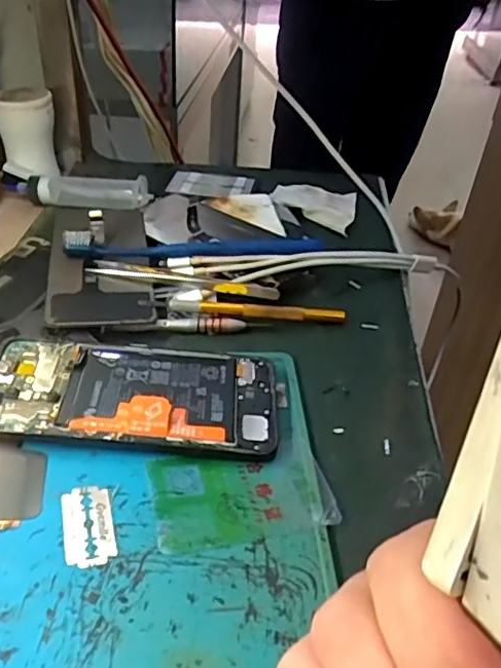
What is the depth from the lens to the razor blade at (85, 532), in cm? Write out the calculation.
Edges: (83, 487), (93, 567)
True size across the line of sight ≈ 3.8 cm
Size in pixels = sqrt((93 - 83)^2 + (567 - 487)^2) = 81 px
Focal length ≈ 590 px
Depth = focal length * true size / size in pixels = 590 * 3.8 / 81 = 27.7 cm
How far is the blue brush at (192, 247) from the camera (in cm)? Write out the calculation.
Edges: (64, 244), (320, 251)
True size across the line of sight ≈ 18.7 cm
Size in pixels = sqrt((320 - 64)^2 + (251 - 244)^2) = 256 px
Depth = focal length * true size / size in pixels = 590 * 18.7 / 256 = 43.1 cm
